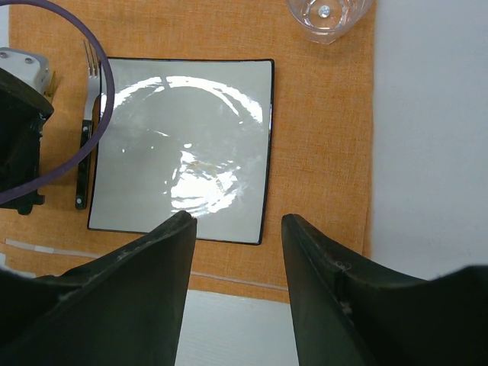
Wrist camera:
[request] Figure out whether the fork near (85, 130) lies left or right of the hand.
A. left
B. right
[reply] A. left
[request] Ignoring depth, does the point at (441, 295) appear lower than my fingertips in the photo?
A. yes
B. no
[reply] A. yes
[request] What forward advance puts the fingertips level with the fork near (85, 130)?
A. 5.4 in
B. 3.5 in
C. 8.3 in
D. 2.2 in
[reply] C. 8.3 in
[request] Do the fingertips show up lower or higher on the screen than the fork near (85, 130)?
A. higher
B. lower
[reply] B. lower
